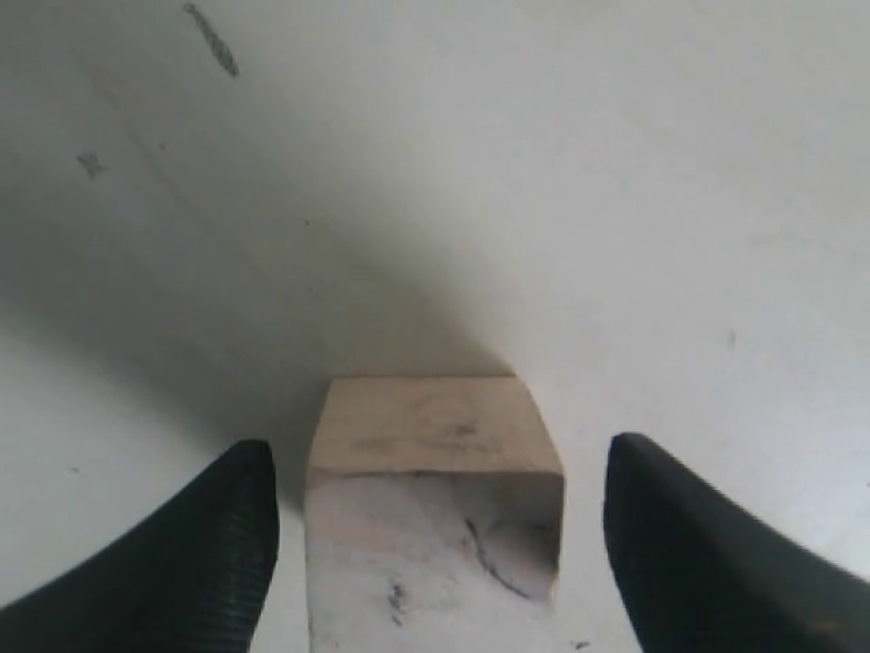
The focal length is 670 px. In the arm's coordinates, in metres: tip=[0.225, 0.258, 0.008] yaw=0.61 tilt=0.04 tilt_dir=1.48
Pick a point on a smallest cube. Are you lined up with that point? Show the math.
Smallest cube: at (435, 490)
Going straight down, the gripper lands at: (441, 489)
Offset right in the image ≈ -0.002 m
Offset up in the image ≈ 0.010 m
Image right, in the arm's axes = (cos(yaw), sin(yaw)) = (cos(0.61), sin(0.61)) = (0.820, 0.573)
Image up, in the arm's axes = (-sin(yaw), cos(yaw)) = (-0.573, 0.820)
Move = offset right × image right + offset up × image up = -0.002 × (0.820, 0.573) + 0.010 × (-0.573, 0.820) = (-0.007, 0.007) m
Target = tip + move = (0.225, 0.258) + (-0.007, 0.007) = (0.218, 0.265) m
Distance to move = √((-0.007)² + 0.007²) = 0.010 m
Lined up (within 0.02 m)? 0.010 < 0.02, so yes
